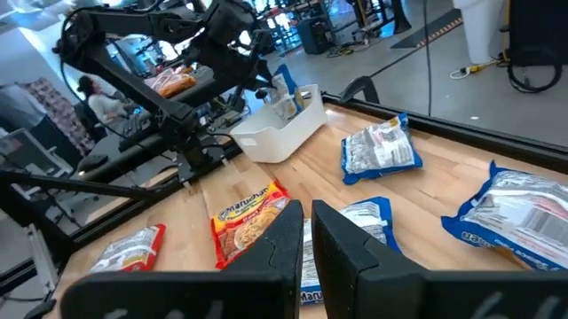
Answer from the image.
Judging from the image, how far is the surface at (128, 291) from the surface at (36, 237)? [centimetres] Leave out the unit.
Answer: 77.3
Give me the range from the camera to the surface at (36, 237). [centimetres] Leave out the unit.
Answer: 60.3
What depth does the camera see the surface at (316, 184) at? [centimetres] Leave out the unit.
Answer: 48.7
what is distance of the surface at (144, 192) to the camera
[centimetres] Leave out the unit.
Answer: 67.8
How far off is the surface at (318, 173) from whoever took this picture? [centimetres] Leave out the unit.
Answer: 51.2
